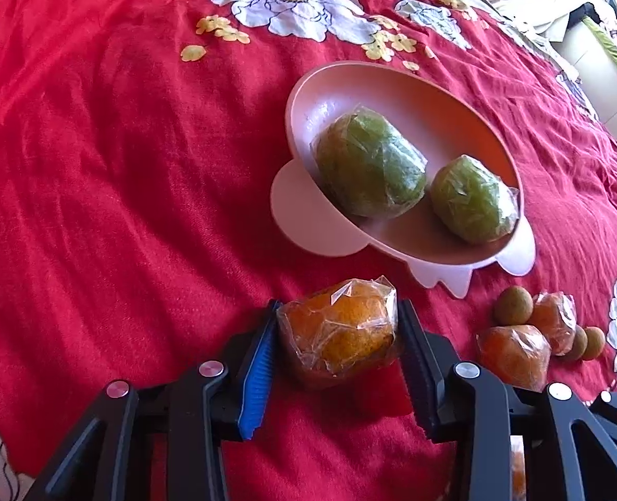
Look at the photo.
Input: How far off is the pink plate near (316, 92) from the red flowered bedspread near (76, 160)? Don't use digits.
Output: Thirteen centimetres.
Input: For the red flowered bedspread near (76, 160) and the pink plate near (316, 92), which is farther from the camera?
Output: The pink plate.
Input: If you measured from the camera, how much farther would the point at (547, 21) be than the point at (326, 432)? Don't use digits.
Output: Ninety-two centimetres.
Input: If I'm looking through this camera, how far away is the point at (338, 19)? Don't use digits.
Output: Twenty-three centimetres.
Input: Tell me how far it is between the point at (547, 21) and the point at (173, 215). Don't use digits.
Output: Two hundred two centimetres.
Input: Camera distance of the point at (173, 215)? Don't use digits.
Output: Thirteen centimetres.
Input: Distance from camera to the point at (120, 172): does it exceed 30 centimetres? Return a boolean.
Output: False
Input: Distance from camera to the point at (123, 237): does it exceed 6 centimetres? Return a boolean.
Output: True
